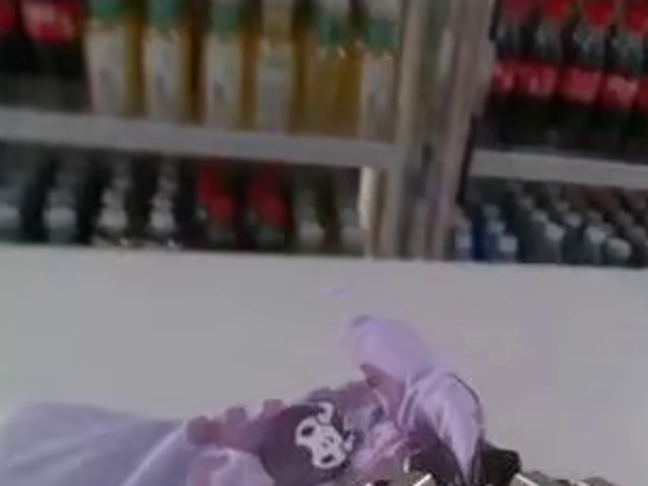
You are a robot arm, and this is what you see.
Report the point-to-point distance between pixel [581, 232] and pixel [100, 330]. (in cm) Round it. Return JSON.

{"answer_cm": 100}

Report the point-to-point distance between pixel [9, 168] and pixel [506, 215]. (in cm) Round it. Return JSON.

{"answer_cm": 83}

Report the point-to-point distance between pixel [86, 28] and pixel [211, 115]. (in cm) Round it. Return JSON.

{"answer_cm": 19}

